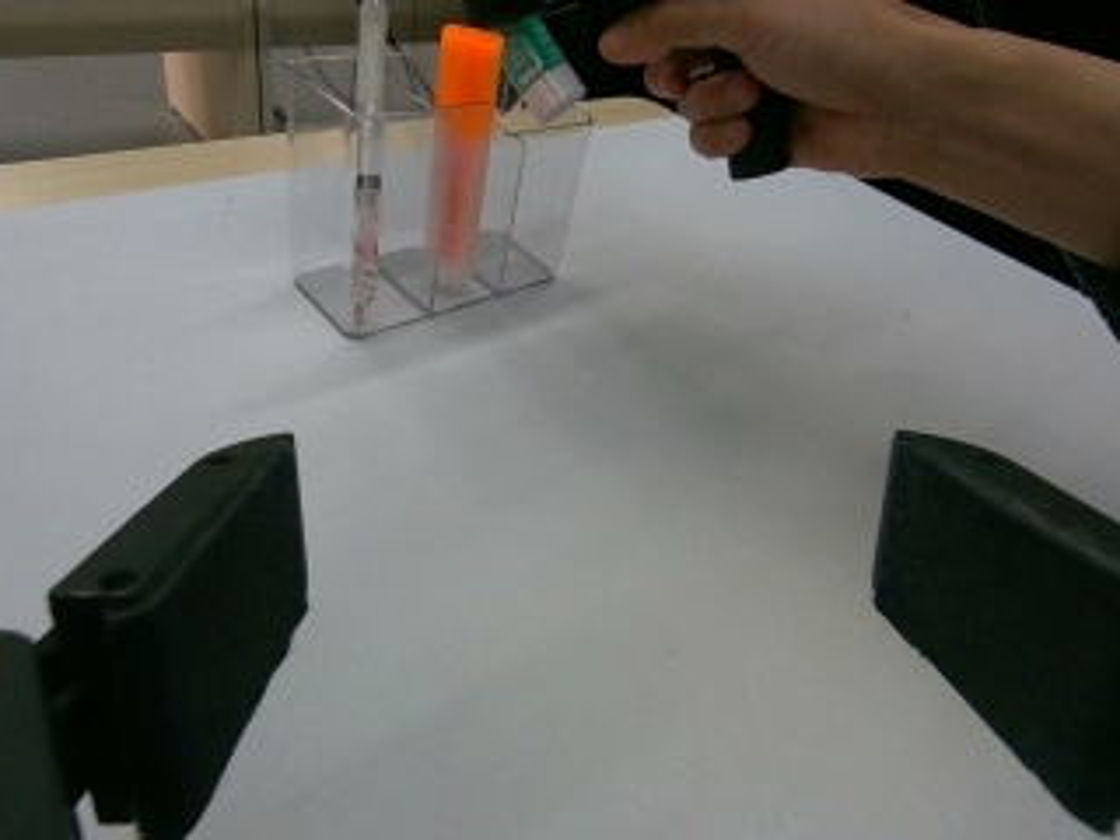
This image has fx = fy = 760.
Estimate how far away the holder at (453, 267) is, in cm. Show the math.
Real span ≈ 13.2 cm
Edges: (292, 194), (575, 194)
Span in pixels = 575 − 292 = 283 px
Depth = focal length × real span / span in pixels = 760 × 13.2 / 283 = 35.4 cm
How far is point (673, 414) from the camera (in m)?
0.34
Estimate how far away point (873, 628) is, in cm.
26.5
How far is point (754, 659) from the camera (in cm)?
24.8
